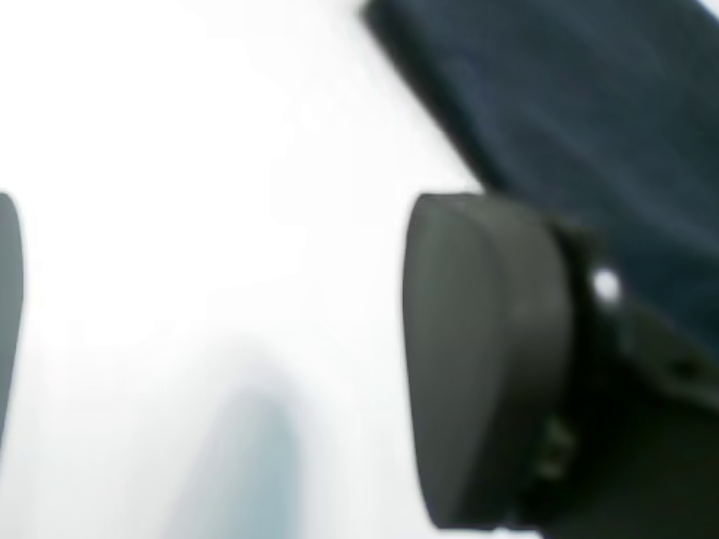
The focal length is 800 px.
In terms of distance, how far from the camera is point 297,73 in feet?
0.544

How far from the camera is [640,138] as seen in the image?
0.733ft

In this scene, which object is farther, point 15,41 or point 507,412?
point 15,41

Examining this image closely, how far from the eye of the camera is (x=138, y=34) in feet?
0.482

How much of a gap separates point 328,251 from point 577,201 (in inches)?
2.86

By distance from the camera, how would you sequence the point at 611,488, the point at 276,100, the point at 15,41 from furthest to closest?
1. the point at 276,100
2. the point at 15,41
3. the point at 611,488

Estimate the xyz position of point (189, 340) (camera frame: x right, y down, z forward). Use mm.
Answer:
(-30, 12, 135)

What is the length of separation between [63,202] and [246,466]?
2.15 inches

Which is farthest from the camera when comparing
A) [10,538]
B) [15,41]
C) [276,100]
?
[276,100]

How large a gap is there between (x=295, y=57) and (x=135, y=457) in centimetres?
8.9

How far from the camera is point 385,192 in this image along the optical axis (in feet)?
0.556

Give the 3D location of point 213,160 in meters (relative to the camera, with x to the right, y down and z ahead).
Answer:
(-0.028, -0.021, 0.148)

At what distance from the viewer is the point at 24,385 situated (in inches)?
4.60

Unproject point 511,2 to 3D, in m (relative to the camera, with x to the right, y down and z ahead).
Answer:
(0.036, -0.066, 0.209)

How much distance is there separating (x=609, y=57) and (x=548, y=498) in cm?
16.1

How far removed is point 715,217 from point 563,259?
0.528 ft

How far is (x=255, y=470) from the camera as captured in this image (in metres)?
0.135

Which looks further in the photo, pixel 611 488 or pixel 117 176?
pixel 117 176

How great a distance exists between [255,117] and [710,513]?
11.0 centimetres

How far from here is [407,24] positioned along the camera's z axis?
185 millimetres

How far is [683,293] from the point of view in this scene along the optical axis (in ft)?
0.698

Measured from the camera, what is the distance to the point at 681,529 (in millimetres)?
77
